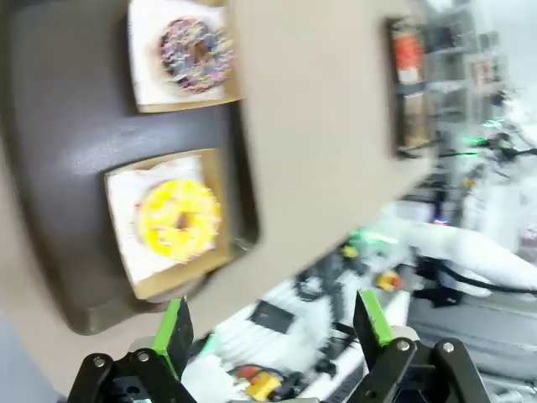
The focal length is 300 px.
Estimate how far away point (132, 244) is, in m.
0.314
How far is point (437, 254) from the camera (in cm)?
88.5
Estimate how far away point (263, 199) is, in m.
0.459
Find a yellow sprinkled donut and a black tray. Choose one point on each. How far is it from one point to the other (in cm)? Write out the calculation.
Yellow sprinkled donut: pixel (179, 216), depth ≈ 33.4 cm
Black tray: pixel (73, 125), depth ≈ 26.2 cm
Difference in the image plane ≈ 13.9 cm
Depth difference = 33.4 − 26.2 = 7.2 cm
Total distance = √(difference in the image plane² + depth difference²) = √(13.9² + 7.2²) = 15.7 cm
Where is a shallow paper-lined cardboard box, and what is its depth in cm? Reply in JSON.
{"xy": [166, 280], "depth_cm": 34.2}
